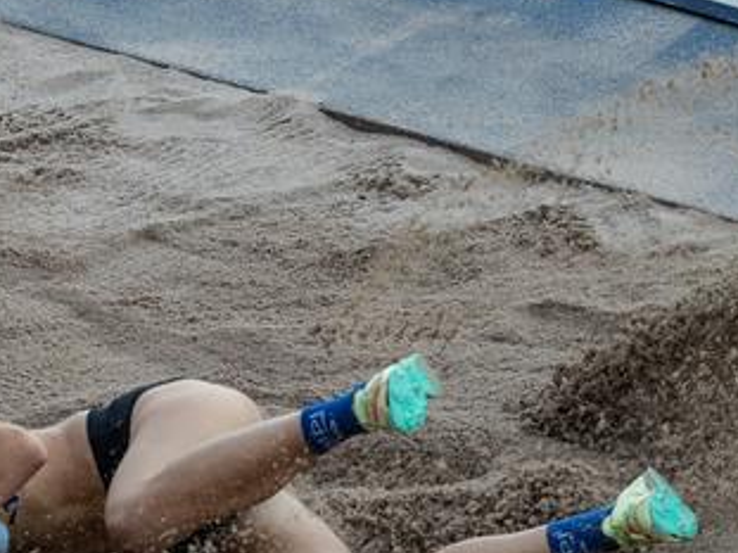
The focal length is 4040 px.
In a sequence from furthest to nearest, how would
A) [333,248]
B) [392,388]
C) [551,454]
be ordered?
[333,248], [551,454], [392,388]

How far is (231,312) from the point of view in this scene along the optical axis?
29.8 feet

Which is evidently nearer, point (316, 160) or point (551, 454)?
point (551, 454)

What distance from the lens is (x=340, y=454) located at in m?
7.92

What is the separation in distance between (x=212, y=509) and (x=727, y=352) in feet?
5.68

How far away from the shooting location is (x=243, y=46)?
11.8 metres

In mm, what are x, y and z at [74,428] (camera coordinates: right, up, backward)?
(-516, -267, -7090)

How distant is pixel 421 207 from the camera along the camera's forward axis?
9987mm

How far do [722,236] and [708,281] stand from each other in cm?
64

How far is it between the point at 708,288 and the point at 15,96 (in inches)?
134

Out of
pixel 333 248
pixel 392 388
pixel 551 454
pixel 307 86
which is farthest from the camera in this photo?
pixel 307 86

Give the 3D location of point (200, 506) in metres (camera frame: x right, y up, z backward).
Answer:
(-0.27, -0.37, -6.55)

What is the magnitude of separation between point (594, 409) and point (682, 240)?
5.58 ft

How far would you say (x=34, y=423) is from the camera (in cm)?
810

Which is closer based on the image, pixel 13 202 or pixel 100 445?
pixel 100 445

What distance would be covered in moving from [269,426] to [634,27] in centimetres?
573

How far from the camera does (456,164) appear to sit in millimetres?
10504

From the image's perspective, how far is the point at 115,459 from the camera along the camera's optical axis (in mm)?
6930

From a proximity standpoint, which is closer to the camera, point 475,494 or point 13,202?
point 475,494

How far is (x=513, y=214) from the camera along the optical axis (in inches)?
391

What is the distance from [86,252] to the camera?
9453 mm

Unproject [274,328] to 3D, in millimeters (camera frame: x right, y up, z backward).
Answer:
(-209, -115, -8905)

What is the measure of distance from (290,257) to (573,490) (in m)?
2.22
